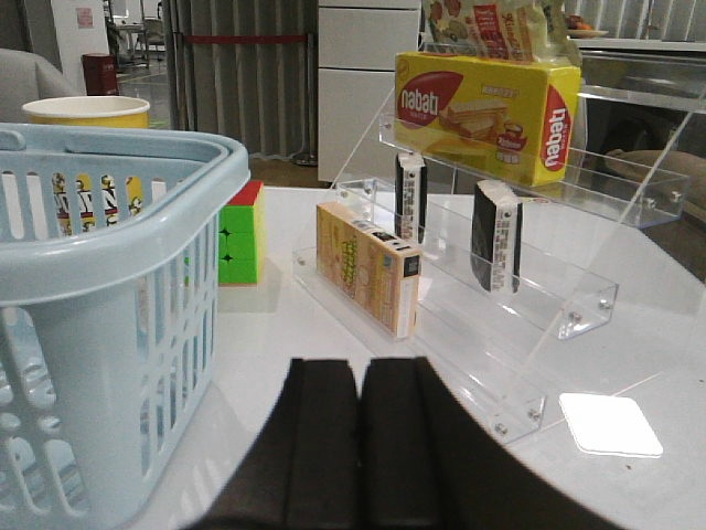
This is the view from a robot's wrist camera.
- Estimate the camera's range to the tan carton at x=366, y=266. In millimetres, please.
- Maybe 498 mm.
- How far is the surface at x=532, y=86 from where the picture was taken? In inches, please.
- 16.3 in, roughly.
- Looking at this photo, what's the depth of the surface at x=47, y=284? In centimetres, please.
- 19.9 cm, roughly.
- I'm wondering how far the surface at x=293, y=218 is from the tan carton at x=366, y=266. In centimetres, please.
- They're about 30.1 cm apart.
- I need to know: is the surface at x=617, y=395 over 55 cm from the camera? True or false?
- false
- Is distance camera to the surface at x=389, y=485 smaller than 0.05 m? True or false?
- false
